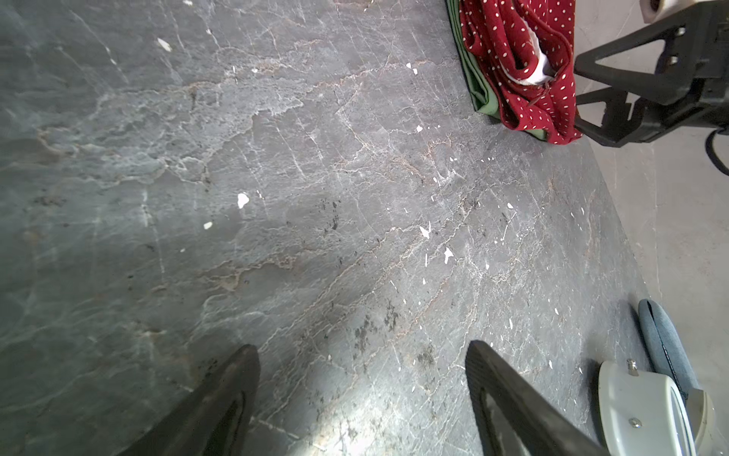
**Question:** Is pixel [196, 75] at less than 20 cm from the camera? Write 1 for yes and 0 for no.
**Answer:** 1

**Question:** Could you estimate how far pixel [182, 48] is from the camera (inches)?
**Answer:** Its depth is about 4.4 in.

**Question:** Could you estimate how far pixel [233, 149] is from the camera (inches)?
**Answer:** 4.5 in, roughly.

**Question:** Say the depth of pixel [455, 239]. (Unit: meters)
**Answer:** The depth is 0.186 m.

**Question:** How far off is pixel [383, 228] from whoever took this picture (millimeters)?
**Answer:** Looks like 151 mm.

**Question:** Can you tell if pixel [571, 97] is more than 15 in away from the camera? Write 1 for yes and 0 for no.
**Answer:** 0

